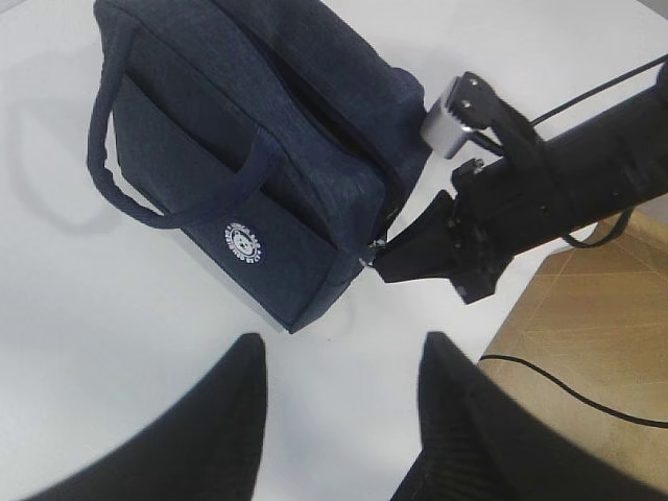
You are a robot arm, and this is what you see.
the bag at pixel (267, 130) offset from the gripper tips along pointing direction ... 16.1 centimetres.
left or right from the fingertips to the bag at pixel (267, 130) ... Left.
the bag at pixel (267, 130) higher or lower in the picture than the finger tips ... Higher.
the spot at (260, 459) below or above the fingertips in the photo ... Below.
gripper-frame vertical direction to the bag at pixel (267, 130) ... Up.
